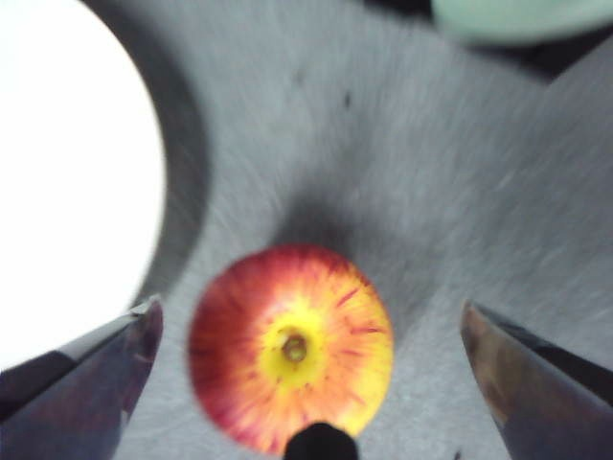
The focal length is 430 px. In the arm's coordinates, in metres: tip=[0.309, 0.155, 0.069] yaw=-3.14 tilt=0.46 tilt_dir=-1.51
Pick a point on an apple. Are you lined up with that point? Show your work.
Apple: at (290, 349)
Going straight down, the gripper lands at: (313, 312)
Error right in the image ≈ -0.007 m
Error up in the image ≈ -0.011 m
Image right, in the arm's axes = (cos(yaw), sin(yaw)) = (cos(-3.14), sin(-3.14)) = (-1.000, -0.002)
Image up, in the arm's axes = (-sin(yaw), cos(yaw)) = (0.002, -1.000)
Move = error right * image right + error up * image up = -0.007 * (-1.000, -0.002) + (-0.011) * (0.002, -1.000) = (0.007, 0.011) m
New position = tip + move = (0.309, 0.155) + (0.007, 0.011) = (0.316, 0.166) m
Distance to move = sqrt(0.007^2 + 0.011^2) = 0.013 m
Lined up (within 0.02 m)? 0.013 < 0.02, so yes
